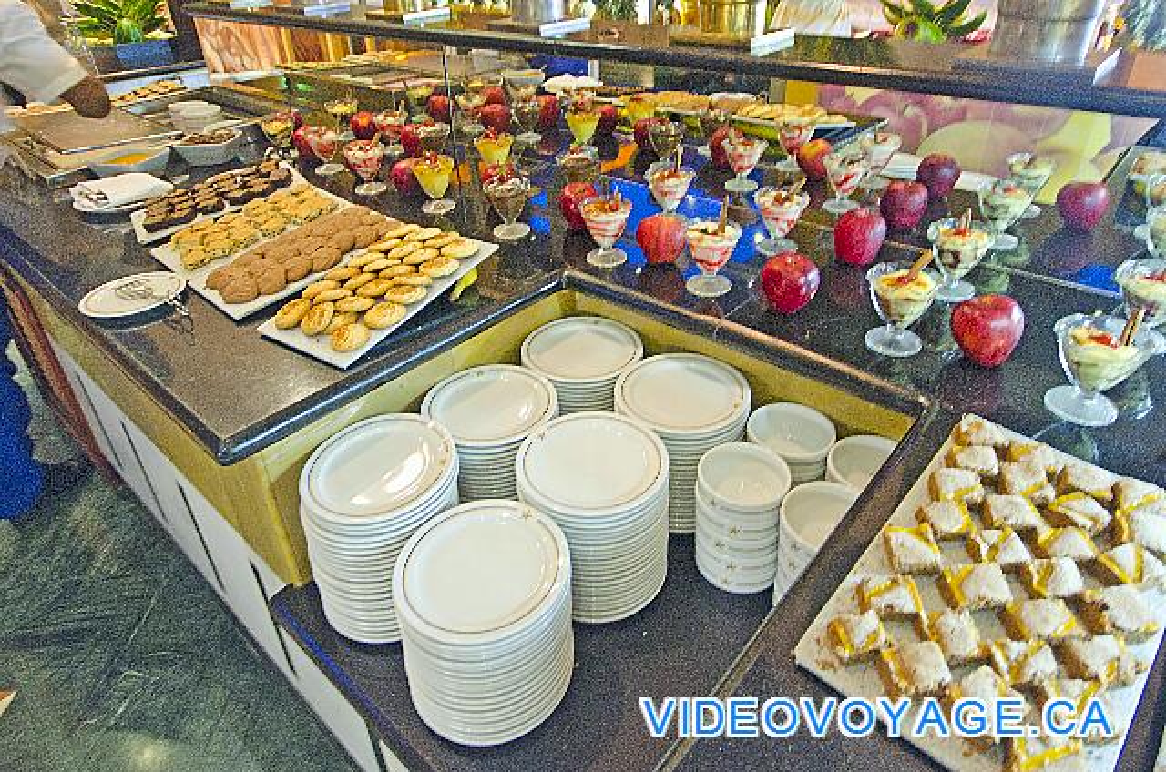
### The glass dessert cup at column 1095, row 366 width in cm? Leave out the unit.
9

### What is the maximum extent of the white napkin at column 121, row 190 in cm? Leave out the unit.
20

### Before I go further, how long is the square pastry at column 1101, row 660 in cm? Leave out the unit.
7

